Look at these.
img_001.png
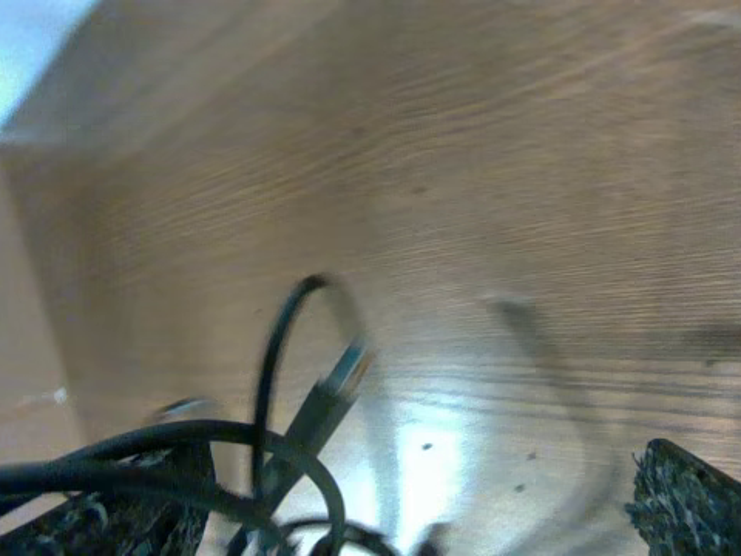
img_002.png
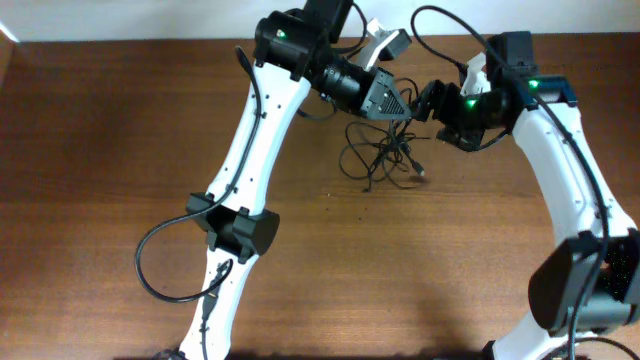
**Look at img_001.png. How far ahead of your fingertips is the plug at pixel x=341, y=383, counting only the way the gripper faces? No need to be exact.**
Approximately 253 millimetres.

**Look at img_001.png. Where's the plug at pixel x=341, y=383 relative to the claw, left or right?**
Left.

